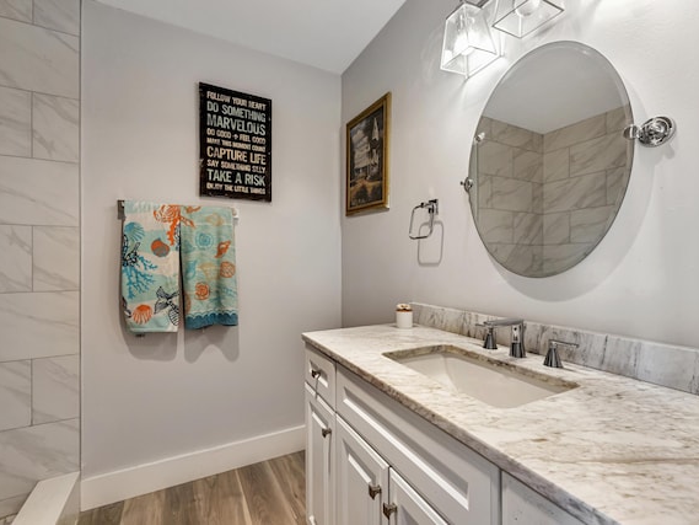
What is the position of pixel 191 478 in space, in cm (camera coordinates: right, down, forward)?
(-87, 118, 178)

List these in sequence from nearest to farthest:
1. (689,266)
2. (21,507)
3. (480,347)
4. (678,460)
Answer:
(678,460) → (689,266) → (480,347) → (21,507)

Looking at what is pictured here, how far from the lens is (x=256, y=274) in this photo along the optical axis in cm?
200

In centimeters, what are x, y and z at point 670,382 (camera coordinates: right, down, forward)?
(71, 27, 72)

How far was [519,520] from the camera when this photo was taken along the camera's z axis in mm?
483

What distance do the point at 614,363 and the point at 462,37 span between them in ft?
3.74

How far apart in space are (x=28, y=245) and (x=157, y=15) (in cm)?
132

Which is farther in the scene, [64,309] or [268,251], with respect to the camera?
[268,251]

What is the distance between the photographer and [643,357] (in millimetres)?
769

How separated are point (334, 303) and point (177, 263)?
3.29ft

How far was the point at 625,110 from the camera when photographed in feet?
2.70

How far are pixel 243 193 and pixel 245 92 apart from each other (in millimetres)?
606

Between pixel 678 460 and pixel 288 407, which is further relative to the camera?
pixel 288 407

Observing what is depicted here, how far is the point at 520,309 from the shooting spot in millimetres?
1088

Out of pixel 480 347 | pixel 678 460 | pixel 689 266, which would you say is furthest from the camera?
pixel 480 347

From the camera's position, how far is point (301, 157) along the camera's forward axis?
83.7 inches

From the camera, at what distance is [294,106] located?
2.10 meters

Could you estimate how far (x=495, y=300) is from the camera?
117 cm

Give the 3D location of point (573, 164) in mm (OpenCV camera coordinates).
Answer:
(645, -284, 938)

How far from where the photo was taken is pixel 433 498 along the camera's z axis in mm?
652

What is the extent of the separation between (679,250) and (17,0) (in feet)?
8.70

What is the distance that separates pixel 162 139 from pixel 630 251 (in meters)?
2.05

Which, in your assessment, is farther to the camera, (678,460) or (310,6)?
(310,6)
